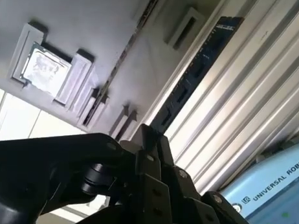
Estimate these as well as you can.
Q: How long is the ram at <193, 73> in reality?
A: 7.1 cm
